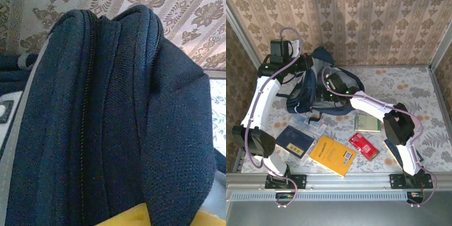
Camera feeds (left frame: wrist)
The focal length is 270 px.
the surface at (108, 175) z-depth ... 4.4 in
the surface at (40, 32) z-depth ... 18.5 in
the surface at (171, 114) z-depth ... 3.5 in
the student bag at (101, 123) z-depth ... 4.8 in
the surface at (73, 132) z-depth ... 4.9 in
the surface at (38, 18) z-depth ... 17.3 in
